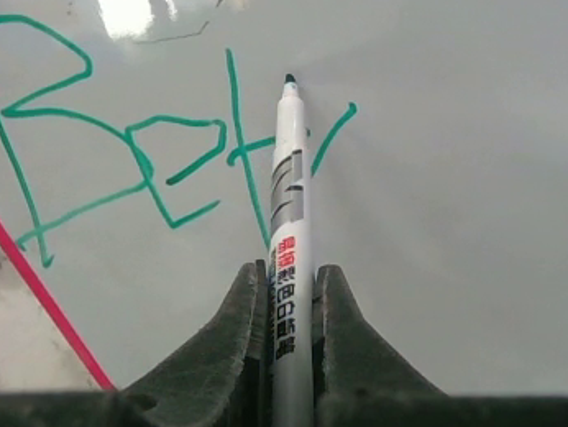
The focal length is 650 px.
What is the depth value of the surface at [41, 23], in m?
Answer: 0.200 m
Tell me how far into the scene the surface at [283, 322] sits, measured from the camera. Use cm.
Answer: 12.3 cm
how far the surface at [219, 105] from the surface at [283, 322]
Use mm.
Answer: 103 mm
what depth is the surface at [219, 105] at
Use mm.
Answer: 207 mm
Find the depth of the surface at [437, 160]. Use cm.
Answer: 20.9 cm
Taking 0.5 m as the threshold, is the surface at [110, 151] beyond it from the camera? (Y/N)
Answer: N
